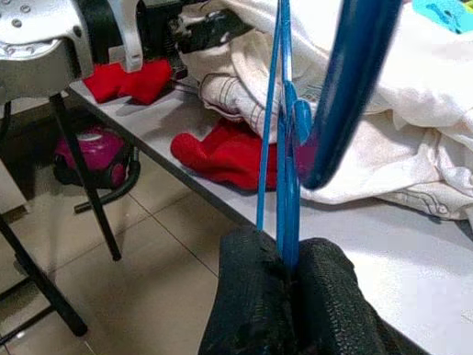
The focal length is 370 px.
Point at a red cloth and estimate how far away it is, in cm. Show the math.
Position in the image: (109, 83)
Opposite edges: (88, 87), (169, 80)
Apparent size = √((169 - 88)² + (87 - 80)²) = 81 px
Physical size ≈ 10.4 cm
Distance from the camera = focal length · physical size / apparent size = 370 · 10.4 / 81 = 47.5 cm
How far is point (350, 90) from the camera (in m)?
0.048
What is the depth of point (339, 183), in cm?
28.8
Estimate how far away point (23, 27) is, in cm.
22.9
